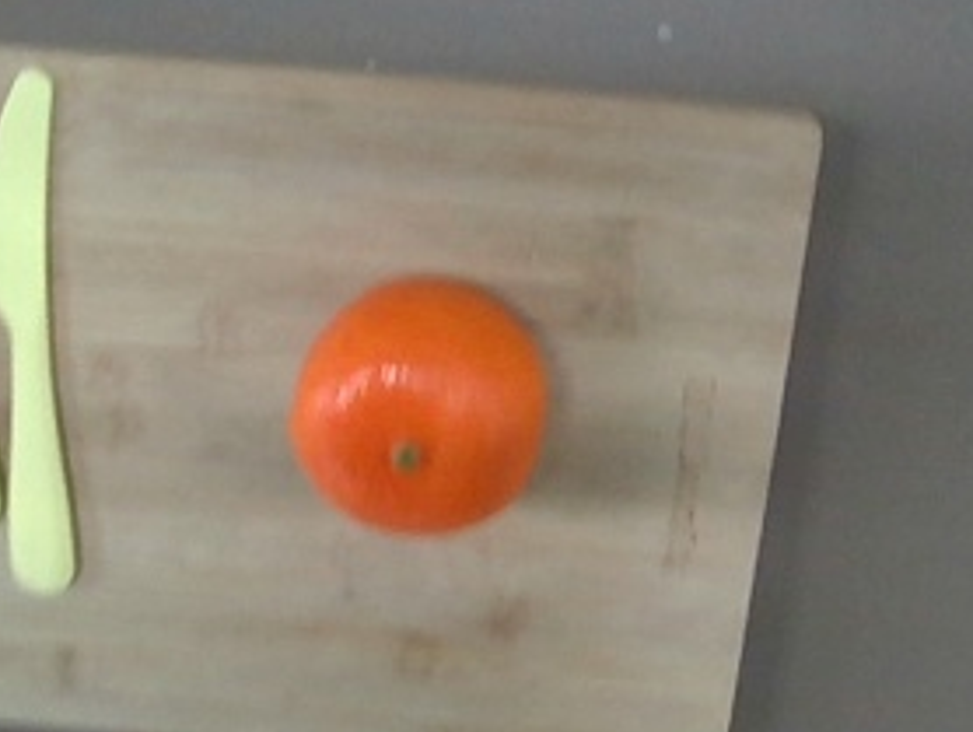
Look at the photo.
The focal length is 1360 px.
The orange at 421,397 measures 7.3 cm across.
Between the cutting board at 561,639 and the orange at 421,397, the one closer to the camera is the orange.
